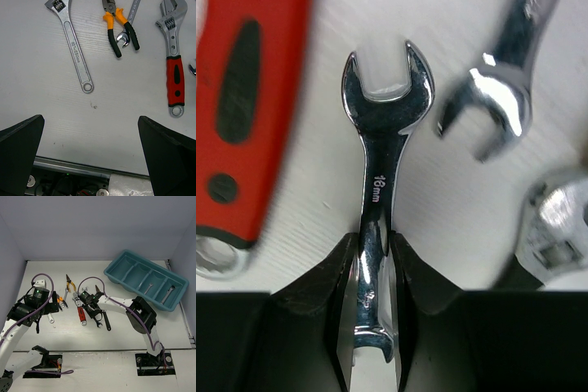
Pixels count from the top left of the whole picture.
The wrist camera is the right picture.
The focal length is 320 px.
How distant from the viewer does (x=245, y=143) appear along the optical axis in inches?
4.21

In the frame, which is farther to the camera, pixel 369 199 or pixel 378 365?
pixel 378 365

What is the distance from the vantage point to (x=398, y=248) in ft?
0.385

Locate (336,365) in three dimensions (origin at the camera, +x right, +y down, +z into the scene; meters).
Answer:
(-0.012, 0.036, 0.067)

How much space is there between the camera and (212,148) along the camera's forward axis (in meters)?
0.107

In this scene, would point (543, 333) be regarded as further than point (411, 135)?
No

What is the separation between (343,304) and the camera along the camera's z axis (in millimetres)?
80

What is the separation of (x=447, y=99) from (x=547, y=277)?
0.328 feet

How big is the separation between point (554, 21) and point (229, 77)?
0.106 meters

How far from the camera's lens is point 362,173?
130 mm

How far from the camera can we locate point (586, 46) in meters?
0.112

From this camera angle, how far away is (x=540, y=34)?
0.355ft

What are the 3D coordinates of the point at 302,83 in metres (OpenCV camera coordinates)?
(-0.031, -0.039, 0.111)

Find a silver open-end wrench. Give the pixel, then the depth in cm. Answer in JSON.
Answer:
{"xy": [381, 140], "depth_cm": 12.0}

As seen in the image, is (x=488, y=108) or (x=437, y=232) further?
(x=437, y=232)

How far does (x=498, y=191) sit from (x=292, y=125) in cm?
8.8

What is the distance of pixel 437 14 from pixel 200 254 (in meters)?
0.139

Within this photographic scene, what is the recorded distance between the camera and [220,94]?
0.098 meters

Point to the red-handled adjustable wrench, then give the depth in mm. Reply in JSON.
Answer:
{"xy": [237, 106], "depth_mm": 100}
